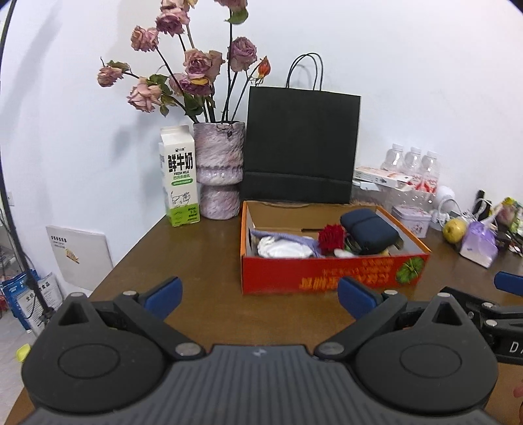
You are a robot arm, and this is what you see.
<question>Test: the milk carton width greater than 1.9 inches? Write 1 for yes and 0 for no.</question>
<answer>1</answer>
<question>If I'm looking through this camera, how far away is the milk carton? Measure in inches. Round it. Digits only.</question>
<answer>20</answer>
